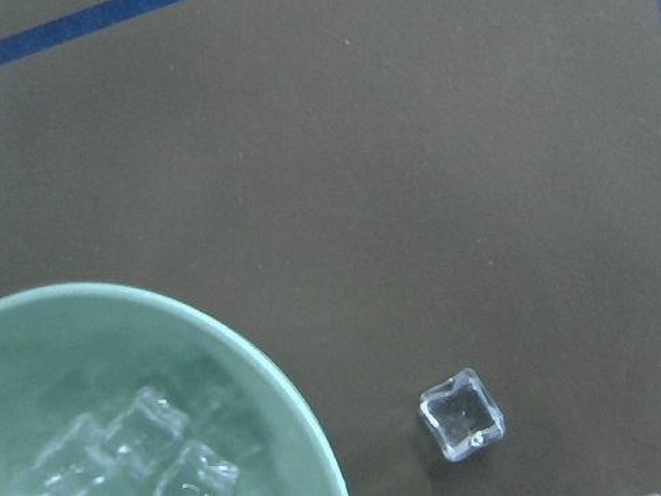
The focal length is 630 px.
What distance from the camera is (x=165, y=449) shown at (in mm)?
196

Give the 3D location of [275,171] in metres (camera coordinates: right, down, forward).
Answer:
(-0.019, -0.026, 0.213)

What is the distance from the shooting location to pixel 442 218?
202mm

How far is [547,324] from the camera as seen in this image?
195 millimetres

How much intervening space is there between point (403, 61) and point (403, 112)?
0.056 feet

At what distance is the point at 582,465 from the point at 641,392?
0.027 metres

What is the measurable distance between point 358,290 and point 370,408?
0.037 m

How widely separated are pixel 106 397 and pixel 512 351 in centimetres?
12.5

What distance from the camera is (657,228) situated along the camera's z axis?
19.1 centimetres

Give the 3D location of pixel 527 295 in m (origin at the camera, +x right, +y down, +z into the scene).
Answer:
(0.060, 0.014, 0.196)

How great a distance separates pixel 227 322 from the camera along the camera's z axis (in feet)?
0.699

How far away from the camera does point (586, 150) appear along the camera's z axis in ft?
0.641

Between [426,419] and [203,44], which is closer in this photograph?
[426,419]

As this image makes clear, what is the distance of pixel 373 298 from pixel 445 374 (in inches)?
1.26

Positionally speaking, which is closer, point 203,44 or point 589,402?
point 589,402

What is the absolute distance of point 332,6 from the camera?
21.3cm

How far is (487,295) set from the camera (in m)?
0.199

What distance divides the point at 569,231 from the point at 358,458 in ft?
0.315

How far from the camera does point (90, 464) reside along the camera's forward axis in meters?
0.194

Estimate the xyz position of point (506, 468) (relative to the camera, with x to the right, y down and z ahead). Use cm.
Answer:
(5.2, 6.6, 19.5)

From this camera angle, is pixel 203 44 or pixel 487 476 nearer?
pixel 487 476
